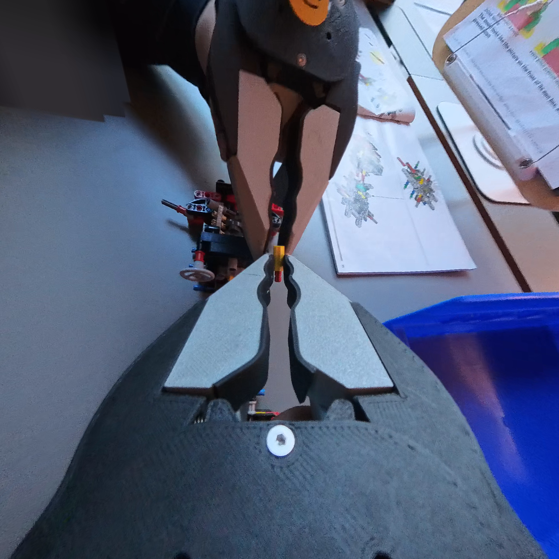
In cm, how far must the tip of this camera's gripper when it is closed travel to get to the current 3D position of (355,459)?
11.8

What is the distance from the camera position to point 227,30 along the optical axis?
113 millimetres

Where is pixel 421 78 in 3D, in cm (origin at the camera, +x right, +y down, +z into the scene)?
(28.0, -39.5, 46.1)

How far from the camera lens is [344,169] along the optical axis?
1.006ft

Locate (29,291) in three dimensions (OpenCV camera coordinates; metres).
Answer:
(-0.188, 0.009, 0.176)

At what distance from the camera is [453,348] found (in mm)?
253

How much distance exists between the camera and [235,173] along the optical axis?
0.131m

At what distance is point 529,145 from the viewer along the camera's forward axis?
0.963ft

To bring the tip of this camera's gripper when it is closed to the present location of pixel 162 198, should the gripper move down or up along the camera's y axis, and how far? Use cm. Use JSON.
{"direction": "up", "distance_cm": 6.6}

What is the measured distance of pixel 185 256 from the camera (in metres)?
0.217

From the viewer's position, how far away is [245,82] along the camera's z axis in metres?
0.121

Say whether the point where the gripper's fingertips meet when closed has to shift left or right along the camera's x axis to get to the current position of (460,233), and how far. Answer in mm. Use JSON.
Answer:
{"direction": "right", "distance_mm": 252}

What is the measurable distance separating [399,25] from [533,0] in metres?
0.320

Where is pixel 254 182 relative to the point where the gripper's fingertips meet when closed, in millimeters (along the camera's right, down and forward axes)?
(-14, -41, -20)

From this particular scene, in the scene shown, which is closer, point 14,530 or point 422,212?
point 14,530

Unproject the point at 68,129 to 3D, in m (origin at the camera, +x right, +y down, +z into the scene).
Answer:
(-0.209, -0.149, 0.232)

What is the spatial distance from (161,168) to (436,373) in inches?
13.85

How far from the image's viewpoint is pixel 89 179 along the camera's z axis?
0.219 metres

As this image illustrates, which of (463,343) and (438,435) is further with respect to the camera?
(463,343)

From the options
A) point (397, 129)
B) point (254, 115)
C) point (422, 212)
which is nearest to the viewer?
point (254, 115)

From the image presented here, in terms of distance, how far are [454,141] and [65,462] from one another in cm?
62.4

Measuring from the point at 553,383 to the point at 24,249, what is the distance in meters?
0.546

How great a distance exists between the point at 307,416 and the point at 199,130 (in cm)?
31.9

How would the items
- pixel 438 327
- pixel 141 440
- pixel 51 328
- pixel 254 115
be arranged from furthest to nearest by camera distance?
pixel 438 327
pixel 51 328
pixel 254 115
pixel 141 440

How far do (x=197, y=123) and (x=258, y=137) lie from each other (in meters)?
0.200

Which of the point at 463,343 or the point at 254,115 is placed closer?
the point at 254,115

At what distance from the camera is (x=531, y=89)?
29.4 cm
